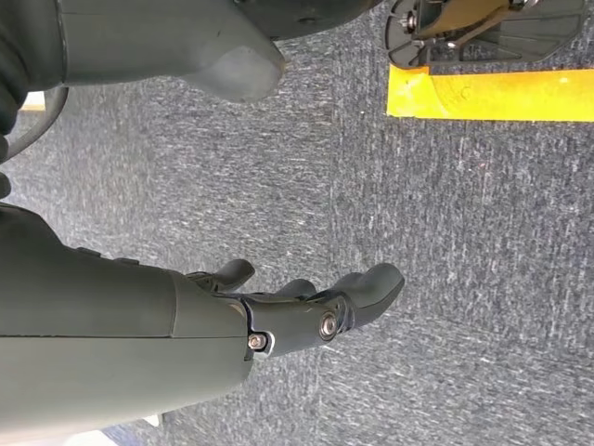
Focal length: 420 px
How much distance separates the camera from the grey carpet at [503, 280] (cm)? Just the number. 45
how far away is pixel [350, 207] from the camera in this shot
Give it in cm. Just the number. 54
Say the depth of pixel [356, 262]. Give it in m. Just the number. 0.54
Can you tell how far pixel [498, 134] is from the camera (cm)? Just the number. 44
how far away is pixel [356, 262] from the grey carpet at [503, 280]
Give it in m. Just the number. 0.17
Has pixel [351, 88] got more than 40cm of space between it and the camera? Yes
